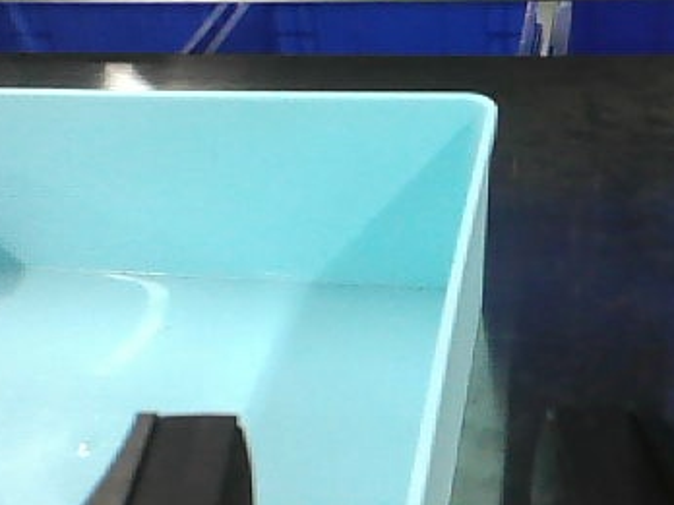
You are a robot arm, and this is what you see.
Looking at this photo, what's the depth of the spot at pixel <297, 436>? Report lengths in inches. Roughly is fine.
The depth is 15 inches.

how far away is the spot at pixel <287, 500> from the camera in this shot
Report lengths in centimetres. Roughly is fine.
I'd estimate 37 centimetres.

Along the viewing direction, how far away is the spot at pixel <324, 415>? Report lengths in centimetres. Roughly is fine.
The camera is 40 centimetres from the spot at pixel <324, 415>.

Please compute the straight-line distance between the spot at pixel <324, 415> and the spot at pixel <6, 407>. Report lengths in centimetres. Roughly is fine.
About 14 centimetres apart.

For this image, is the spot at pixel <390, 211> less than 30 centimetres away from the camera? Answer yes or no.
no

